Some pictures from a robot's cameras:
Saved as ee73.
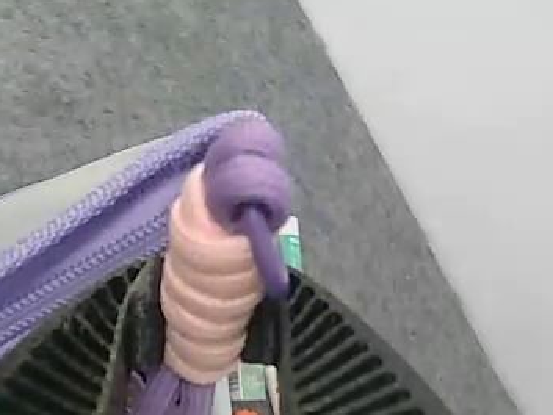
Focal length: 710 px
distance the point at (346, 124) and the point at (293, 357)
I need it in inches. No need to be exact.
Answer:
Around 18in, point to point.
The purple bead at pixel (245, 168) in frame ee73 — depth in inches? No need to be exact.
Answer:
4in.
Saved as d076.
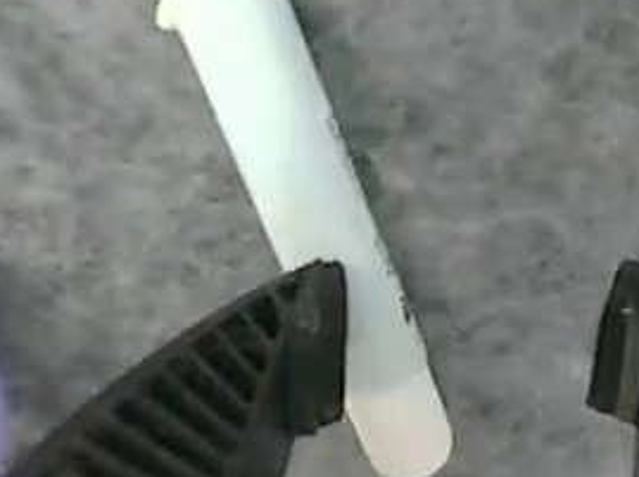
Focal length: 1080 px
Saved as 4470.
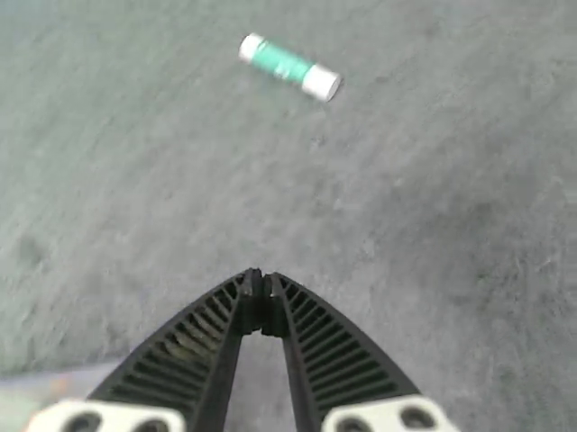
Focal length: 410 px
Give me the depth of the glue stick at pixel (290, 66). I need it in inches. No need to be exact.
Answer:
The glue stick at pixel (290, 66) sits about 13in away.
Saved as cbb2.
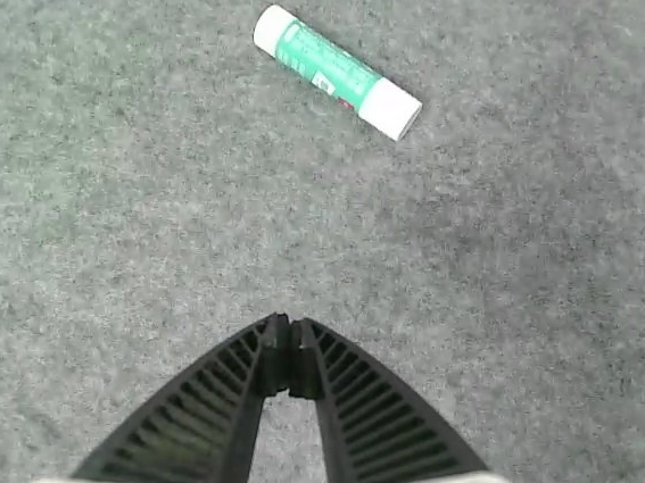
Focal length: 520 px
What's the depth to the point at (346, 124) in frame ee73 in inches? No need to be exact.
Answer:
Roughly 21in from the viewpoint.
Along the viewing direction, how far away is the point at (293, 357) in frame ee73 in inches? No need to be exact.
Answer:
That's 4in.
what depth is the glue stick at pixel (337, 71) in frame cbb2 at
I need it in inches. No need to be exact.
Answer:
About 9in.
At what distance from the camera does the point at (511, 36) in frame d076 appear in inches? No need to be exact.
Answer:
That's 5in.
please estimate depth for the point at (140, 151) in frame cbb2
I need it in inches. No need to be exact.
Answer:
Depth: 10in.
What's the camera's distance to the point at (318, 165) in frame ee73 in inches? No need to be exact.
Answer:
The depth is 20in.
